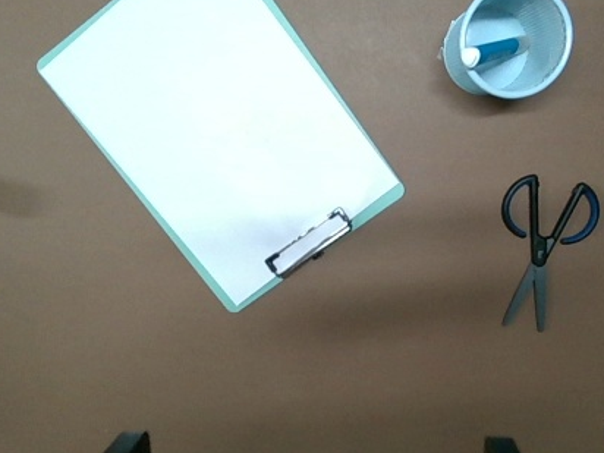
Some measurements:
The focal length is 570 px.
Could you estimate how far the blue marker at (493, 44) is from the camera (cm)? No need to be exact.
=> 47 centimeters.
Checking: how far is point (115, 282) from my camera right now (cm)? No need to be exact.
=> 61 centimeters.
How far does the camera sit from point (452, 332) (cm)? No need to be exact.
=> 59 centimeters.
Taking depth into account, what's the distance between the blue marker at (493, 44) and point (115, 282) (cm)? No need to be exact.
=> 44 centimeters.
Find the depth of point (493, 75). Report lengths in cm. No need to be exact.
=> 53 centimeters.
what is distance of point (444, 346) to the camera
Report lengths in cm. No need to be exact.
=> 59 centimeters.
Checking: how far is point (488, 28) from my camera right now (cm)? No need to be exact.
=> 52 centimeters.
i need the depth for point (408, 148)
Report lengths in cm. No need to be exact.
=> 56 centimeters.
